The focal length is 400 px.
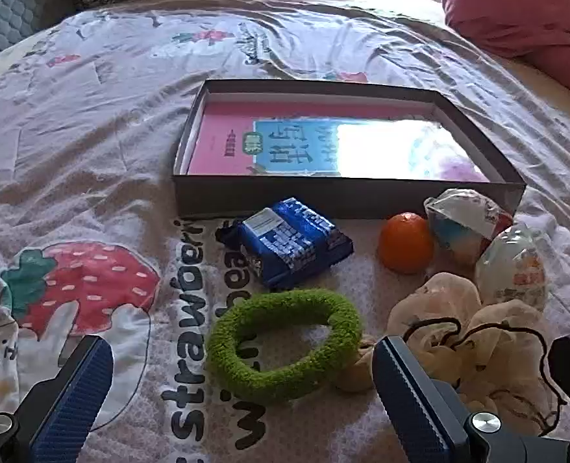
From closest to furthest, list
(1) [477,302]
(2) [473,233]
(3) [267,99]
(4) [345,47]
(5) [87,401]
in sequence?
1. (5) [87,401]
2. (1) [477,302]
3. (2) [473,233]
4. (3) [267,99]
5. (4) [345,47]

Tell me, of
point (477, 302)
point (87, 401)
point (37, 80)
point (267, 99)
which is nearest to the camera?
point (87, 401)

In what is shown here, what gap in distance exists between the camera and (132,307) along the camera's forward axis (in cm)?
22.3

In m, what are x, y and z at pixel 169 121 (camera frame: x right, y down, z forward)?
(-0.127, -0.123, 0.421)

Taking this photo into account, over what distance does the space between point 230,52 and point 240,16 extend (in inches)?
11.06

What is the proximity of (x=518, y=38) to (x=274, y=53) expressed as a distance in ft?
2.08

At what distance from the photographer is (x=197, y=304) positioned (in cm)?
23.5

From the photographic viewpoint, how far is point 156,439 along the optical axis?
169mm

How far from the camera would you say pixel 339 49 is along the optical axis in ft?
2.17

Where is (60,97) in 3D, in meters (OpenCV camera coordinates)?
(-0.306, -0.188, 0.469)

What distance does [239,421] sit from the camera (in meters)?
0.18

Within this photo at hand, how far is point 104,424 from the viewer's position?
170mm

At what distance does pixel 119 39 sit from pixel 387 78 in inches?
19.81

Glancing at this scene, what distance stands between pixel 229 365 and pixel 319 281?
0.09 m

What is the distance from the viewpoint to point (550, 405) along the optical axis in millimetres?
156

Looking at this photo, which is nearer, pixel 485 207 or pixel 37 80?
pixel 485 207

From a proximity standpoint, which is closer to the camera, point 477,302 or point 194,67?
point 477,302

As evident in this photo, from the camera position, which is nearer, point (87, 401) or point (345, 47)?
point (87, 401)

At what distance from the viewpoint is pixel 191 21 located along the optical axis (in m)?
0.76

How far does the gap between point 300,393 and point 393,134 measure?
325mm

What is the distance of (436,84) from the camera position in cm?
57.9

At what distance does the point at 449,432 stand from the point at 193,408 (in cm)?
14.7

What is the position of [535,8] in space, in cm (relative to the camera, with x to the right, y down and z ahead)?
(63.0, -53.8, 72.8)
